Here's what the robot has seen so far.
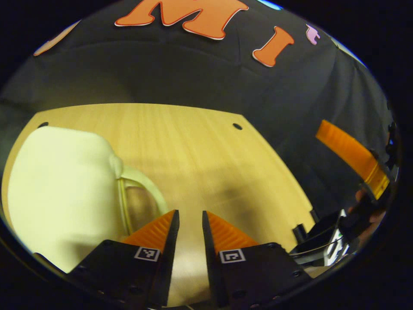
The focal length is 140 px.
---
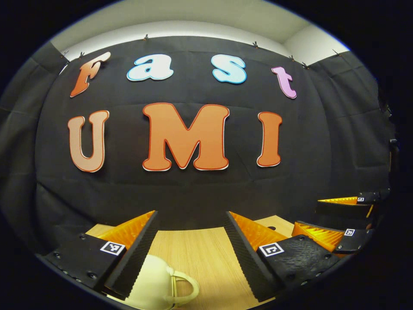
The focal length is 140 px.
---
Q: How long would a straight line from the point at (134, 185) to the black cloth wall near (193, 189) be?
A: About 10.9 inches
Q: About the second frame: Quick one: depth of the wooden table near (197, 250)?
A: About 18.9 inches
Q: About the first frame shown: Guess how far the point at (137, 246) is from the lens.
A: About 2.4 inches
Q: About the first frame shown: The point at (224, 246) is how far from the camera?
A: About 3.0 inches
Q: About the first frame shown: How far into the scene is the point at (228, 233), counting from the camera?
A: About 3.7 inches
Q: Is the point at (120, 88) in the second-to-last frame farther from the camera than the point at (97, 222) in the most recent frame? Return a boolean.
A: False
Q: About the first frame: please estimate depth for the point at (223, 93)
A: About 21.9 inches
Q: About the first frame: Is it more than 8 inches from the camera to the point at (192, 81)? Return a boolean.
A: True
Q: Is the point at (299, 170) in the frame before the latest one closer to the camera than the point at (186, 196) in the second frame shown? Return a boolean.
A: False
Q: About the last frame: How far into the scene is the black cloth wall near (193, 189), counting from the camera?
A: About 23.9 inches
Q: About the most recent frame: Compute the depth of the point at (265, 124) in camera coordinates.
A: About 24.5 inches
